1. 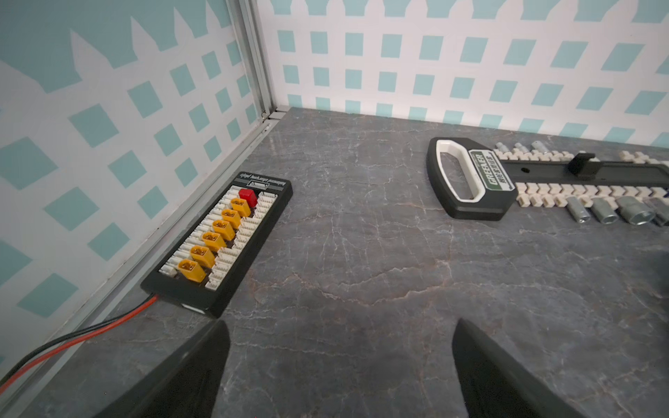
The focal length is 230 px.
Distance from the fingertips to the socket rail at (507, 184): 25.4 cm.
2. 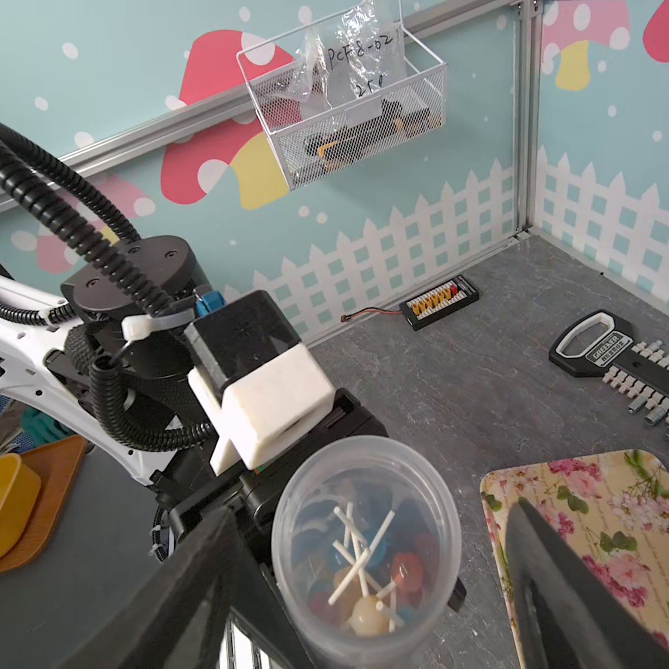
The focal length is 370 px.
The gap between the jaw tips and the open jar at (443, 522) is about 3.2 cm.
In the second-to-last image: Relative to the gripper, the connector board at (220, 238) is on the left.
